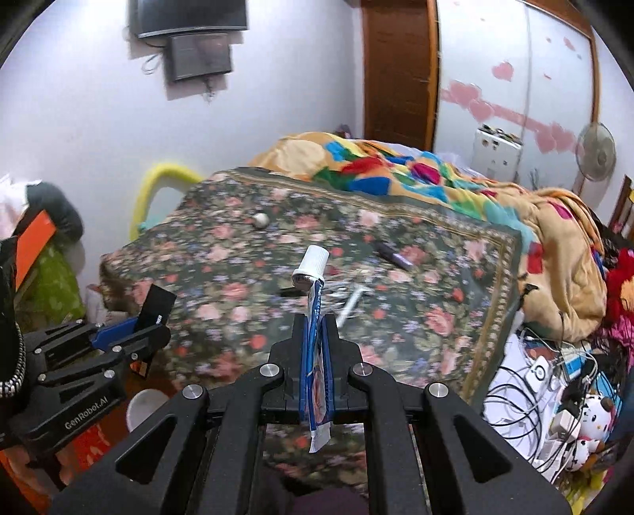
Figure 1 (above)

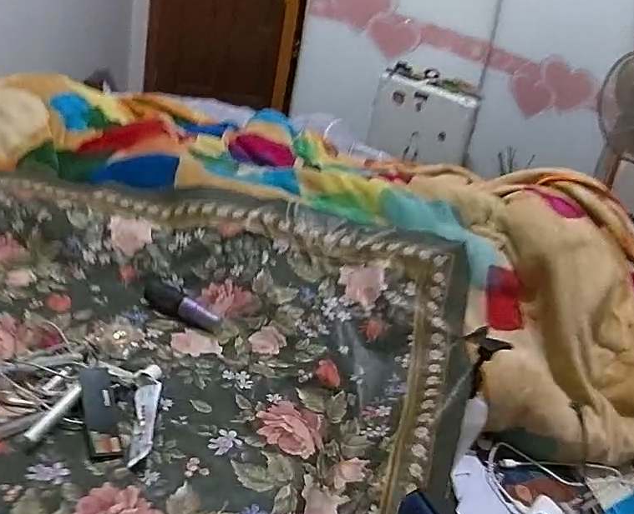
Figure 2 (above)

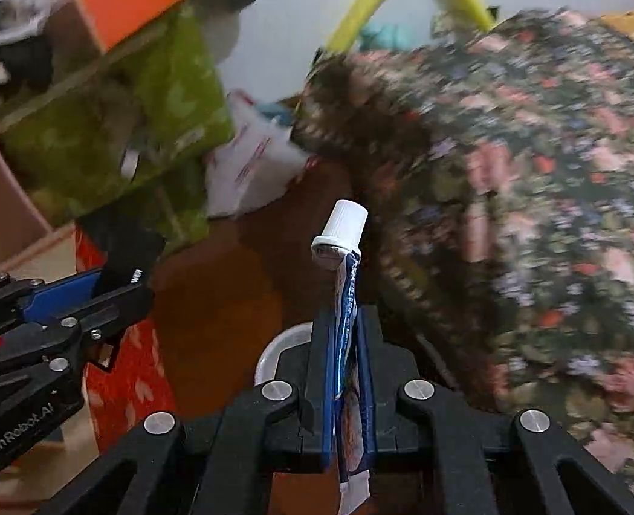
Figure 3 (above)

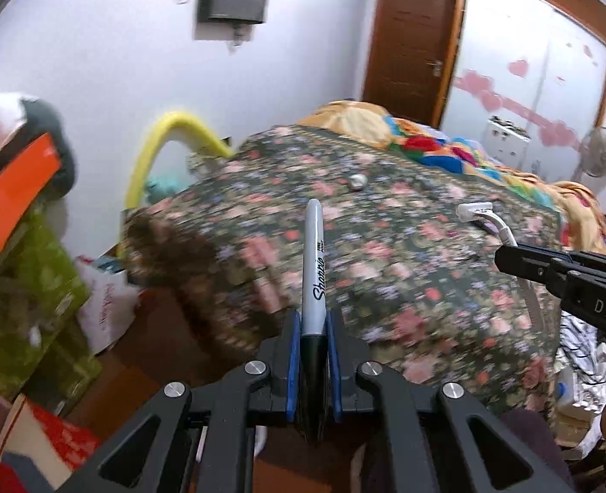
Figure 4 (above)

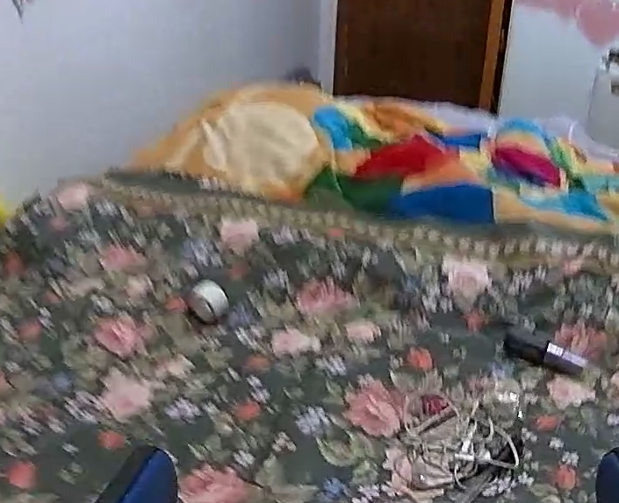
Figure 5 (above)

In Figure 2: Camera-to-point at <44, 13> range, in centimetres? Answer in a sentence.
The range from the camera to the point at <44, 13> is 180.4cm.

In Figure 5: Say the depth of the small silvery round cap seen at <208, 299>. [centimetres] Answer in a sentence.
The camera sees the small silvery round cap seen at <208, 299> at a depth of 54.4cm.

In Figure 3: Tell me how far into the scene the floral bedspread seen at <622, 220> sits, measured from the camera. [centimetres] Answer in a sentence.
Relative to the camera, the floral bedspread seen at <622, 220> sits at a depth of 30.6cm.

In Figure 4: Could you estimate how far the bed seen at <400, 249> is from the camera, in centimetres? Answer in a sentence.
The range from the camera to the bed seen at <400, 249> is 46.8cm.

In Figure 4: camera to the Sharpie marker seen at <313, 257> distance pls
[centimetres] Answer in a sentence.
The Sharpie marker seen at <313, 257> is at a depth of 14.0cm.

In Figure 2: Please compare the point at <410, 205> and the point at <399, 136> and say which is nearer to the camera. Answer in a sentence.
The point at <410, 205> and the point at <399, 136> differ in depth, and the closer of them is the point at <410, 205>.

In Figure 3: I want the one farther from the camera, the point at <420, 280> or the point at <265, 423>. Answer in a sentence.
Between the point at <420, 280> and the point at <265, 423>, the greater distance from the camera belongs to the point at <420, 280>.

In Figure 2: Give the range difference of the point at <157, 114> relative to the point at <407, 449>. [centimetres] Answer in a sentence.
The extra depth of the point at <157, 114> over the point at <407, 449> is 65.6cm.

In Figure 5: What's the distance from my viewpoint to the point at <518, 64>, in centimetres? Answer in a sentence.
The camera's distance to the point at <518, 64> comes out to 194.0cm.

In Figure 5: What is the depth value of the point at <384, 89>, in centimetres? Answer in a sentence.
Along the camera's viewing axis, the point at <384, 89> is 283.8cm out.

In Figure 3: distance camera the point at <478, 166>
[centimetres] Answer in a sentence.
The point at <478, 166> appears at a camera distance of 33.8cm.

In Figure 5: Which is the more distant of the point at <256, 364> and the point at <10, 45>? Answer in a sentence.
Of the pair the point at <256, 364> and the point at <10, 45>, the one farther out is the point at <10, 45>.

